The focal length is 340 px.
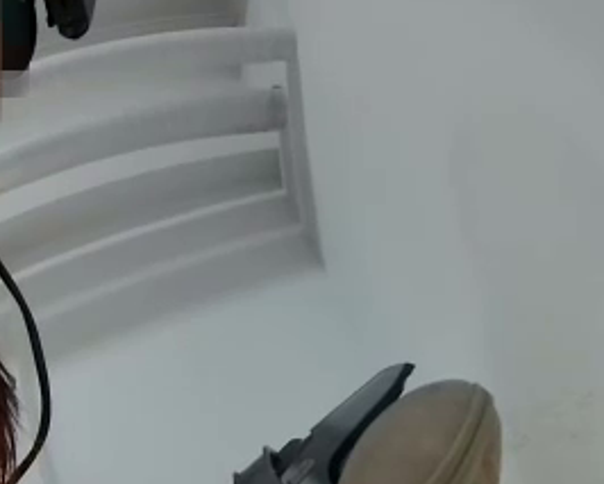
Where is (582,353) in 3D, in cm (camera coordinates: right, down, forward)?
(36.2, 12.8, 33.3)

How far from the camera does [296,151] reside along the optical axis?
118.2 centimetres

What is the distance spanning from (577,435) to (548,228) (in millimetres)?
311

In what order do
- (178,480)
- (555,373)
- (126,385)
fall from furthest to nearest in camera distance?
(126,385), (178,480), (555,373)

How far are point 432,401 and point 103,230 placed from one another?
1357 millimetres

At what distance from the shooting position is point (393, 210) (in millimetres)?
720

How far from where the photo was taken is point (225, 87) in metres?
1.14

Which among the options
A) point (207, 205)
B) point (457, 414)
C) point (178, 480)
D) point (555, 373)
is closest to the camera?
point (457, 414)

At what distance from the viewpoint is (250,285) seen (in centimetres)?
114.0

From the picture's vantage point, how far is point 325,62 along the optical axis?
898 millimetres

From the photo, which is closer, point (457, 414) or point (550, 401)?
point (457, 414)

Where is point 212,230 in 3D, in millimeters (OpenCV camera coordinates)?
(-312, -44, 1269)

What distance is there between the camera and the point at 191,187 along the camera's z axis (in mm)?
1313

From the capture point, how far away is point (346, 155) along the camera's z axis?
877 millimetres

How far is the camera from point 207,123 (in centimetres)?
112.6

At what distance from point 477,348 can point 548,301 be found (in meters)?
0.18

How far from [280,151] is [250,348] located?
704 mm

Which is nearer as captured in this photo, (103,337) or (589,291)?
(589,291)

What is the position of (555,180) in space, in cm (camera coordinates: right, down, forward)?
(30.4, -9.6, 36.5)

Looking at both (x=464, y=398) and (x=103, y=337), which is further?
(x=103, y=337)

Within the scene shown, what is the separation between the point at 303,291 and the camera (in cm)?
112.6

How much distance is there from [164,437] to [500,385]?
2.863ft

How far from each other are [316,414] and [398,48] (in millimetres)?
895
